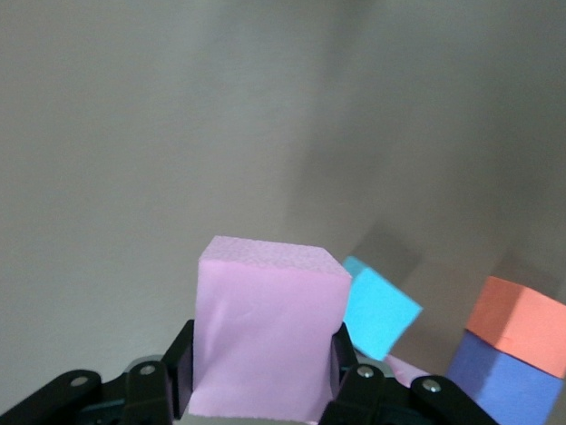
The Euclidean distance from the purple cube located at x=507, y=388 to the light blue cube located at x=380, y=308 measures fourteen centimetres.
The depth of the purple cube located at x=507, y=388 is thirty centimetres.
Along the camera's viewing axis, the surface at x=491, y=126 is thirty-five centimetres out.
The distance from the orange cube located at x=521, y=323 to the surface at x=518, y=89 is twenty-three centimetres.
